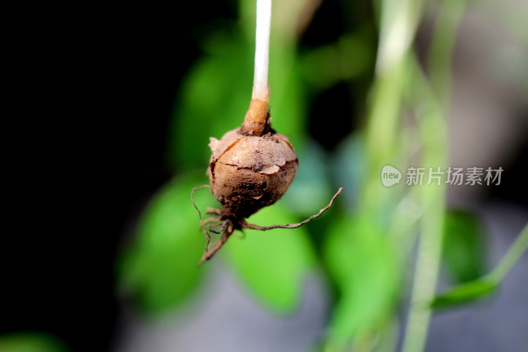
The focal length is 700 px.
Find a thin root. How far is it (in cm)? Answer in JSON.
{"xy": [292, 225], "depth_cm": 11.1}
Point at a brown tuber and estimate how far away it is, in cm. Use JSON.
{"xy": [249, 174], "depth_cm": 10.4}
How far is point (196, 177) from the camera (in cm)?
16.5
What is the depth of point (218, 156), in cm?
10.6
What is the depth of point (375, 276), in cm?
15.2
